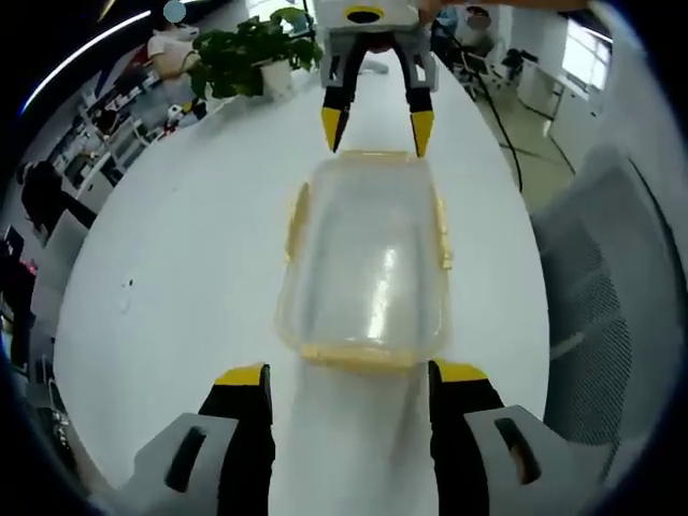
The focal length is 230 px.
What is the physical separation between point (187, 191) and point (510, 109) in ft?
11.24

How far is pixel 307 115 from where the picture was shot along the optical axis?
15.95 inches

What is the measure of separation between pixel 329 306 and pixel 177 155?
59.0 cm

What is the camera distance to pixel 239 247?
0.26m

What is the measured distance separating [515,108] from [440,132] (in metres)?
3.25

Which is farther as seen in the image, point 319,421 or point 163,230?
point 163,230

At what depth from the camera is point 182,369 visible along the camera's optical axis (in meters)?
0.18

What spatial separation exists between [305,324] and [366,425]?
10.8cm

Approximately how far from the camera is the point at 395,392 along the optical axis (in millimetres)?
167

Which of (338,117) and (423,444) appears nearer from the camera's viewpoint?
(423,444)

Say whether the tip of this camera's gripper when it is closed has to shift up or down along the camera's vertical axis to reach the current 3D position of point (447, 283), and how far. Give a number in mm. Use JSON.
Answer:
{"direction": "up", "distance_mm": 27}

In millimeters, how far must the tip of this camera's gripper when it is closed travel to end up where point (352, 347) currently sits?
69

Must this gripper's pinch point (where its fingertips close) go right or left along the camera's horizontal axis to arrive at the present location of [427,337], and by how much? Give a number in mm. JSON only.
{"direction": "right", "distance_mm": 72}

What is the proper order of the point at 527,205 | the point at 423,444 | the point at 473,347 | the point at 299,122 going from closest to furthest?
the point at 423,444 < the point at 473,347 < the point at 299,122 < the point at 527,205

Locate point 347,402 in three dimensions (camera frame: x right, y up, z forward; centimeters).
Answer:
(-0.2, -12.2, 16.7)

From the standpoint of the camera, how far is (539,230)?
0.23 meters

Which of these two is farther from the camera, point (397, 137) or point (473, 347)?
point (397, 137)

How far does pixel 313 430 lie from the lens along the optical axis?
15.5cm

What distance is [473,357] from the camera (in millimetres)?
172

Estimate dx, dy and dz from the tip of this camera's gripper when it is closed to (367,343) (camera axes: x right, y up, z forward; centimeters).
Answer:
(1.8, -2.3, 6.5)

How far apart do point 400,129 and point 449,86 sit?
348mm

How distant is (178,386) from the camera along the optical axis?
0.573 ft

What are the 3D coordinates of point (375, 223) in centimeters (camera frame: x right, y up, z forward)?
(2.9, 4.0, 25.0)

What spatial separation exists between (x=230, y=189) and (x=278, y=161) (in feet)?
0.29

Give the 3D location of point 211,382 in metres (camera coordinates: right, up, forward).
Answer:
(-0.143, -0.127, 0.179)

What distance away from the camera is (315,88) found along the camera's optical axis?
0.50m

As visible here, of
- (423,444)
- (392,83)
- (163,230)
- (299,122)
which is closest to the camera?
(423,444)
